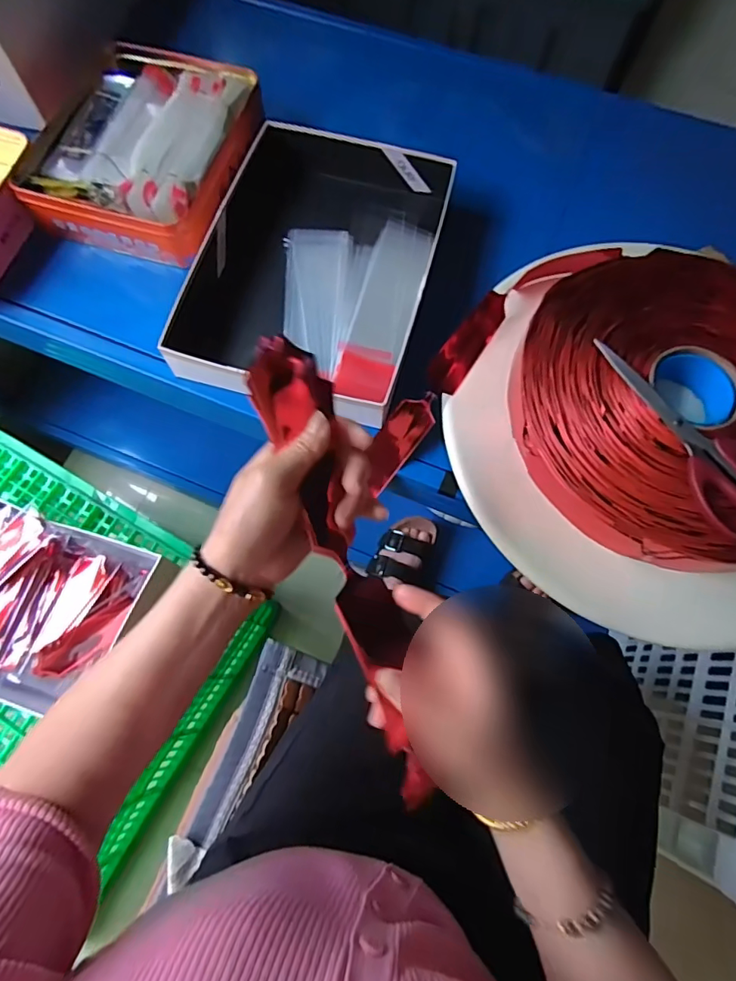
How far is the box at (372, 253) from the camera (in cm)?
52.8
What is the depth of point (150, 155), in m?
0.525
